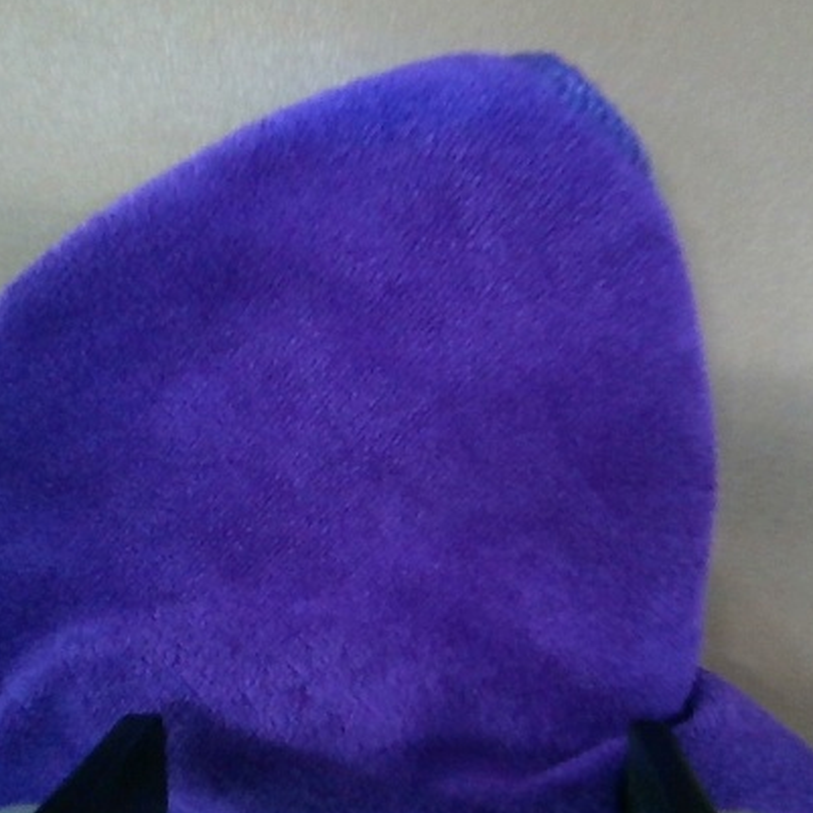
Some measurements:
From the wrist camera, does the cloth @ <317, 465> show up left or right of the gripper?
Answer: Confirmed: left.
